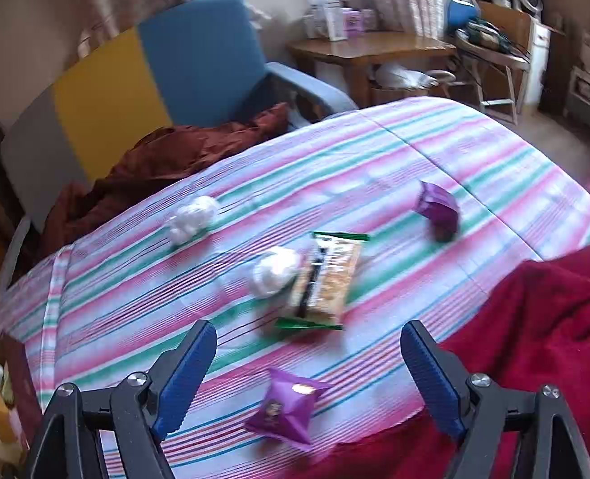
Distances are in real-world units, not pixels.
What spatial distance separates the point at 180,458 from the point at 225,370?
0.105 m

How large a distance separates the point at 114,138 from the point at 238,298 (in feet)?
2.809

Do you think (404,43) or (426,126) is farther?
(404,43)

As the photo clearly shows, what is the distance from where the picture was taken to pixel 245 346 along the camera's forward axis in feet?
0.813

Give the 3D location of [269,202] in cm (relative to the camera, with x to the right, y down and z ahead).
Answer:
(-3.5, -5.0, 37.2)

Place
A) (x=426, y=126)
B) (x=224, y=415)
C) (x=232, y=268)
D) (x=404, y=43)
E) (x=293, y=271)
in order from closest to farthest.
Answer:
(x=224, y=415) → (x=293, y=271) → (x=232, y=268) → (x=426, y=126) → (x=404, y=43)

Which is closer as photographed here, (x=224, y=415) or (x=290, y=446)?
(x=290, y=446)

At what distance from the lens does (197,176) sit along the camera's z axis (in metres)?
0.457

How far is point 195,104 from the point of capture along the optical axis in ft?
2.675

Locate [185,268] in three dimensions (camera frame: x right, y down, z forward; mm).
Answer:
(-138, 36, 328)

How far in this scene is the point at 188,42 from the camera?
2.285 ft

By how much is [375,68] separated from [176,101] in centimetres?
72.8

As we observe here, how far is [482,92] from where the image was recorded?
4.214ft

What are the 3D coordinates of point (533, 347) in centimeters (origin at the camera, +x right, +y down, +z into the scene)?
(19.5, 8.8, 15.1)

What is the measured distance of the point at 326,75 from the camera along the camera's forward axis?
1.015 m

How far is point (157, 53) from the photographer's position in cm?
67.8

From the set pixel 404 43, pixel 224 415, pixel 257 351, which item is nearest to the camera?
pixel 224 415

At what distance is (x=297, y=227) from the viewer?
333mm

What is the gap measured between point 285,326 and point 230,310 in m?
0.068

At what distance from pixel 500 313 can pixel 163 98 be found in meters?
1.007

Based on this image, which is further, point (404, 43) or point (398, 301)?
point (404, 43)

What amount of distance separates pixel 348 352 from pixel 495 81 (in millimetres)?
1908

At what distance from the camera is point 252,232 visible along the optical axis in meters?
0.343
